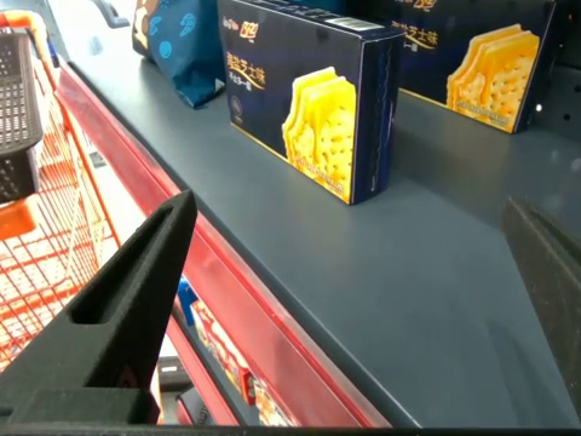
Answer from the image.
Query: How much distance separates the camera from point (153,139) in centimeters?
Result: 37
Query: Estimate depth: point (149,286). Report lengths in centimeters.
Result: 9
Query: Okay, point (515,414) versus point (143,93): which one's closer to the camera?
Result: point (515,414)
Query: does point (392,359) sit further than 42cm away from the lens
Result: No.
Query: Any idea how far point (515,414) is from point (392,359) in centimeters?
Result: 6
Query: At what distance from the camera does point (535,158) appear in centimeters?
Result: 32
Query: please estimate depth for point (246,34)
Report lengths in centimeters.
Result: 32
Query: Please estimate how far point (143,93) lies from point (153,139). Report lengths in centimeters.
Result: 11
